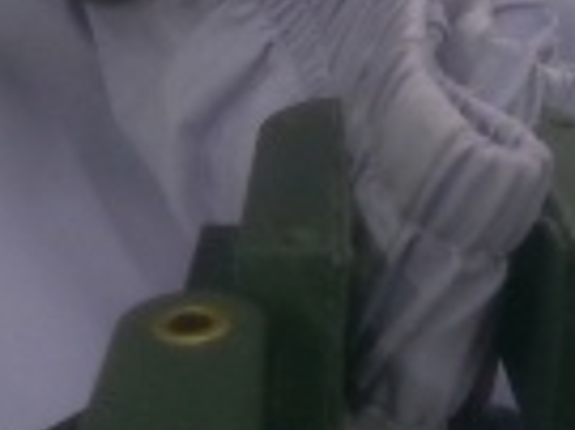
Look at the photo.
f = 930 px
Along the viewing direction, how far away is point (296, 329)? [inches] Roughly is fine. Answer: 3 in
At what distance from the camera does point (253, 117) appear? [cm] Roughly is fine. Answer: 12 cm
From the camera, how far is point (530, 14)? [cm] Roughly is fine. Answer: 11 cm
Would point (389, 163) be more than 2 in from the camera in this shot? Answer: Yes
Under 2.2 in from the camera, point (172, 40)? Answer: No
